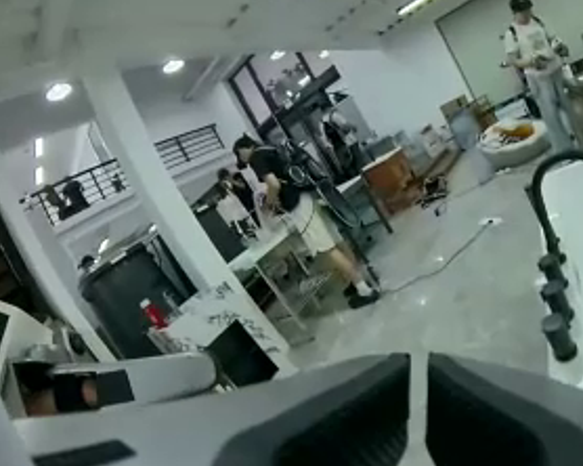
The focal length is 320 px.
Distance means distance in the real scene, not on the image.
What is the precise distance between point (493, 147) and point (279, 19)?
2.983 metres

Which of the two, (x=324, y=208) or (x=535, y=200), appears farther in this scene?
(x=324, y=208)

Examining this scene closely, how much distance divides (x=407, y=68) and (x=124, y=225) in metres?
6.986

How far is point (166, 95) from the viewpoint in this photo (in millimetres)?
7719

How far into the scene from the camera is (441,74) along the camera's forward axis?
4.590 m

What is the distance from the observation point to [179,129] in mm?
7911

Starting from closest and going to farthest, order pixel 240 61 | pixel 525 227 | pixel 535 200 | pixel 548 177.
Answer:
pixel 535 200
pixel 548 177
pixel 525 227
pixel 240 61

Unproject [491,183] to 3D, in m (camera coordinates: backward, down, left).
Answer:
(-2.882, -0.518, -2.096)

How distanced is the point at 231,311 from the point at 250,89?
245.26 inches

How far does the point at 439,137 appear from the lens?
5.122m

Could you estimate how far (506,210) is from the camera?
84.25 inches

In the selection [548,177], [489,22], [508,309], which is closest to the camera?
[548,177]

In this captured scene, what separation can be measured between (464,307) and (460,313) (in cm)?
5.1

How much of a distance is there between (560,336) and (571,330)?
7.7 cm

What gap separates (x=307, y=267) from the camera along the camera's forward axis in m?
3.285

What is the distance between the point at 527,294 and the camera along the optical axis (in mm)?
1265

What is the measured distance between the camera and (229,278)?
2.510 m

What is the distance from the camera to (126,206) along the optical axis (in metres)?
7.687

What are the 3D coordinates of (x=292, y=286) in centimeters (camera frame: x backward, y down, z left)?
(-300.5, 48.8, -0.1)

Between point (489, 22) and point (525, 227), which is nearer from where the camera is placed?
point (525, 227)

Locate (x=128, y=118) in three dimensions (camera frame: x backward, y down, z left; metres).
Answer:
(-2.329, -0.788, 1.229)

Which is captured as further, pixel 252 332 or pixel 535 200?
pixel 252 332

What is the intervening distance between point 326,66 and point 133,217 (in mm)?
5483
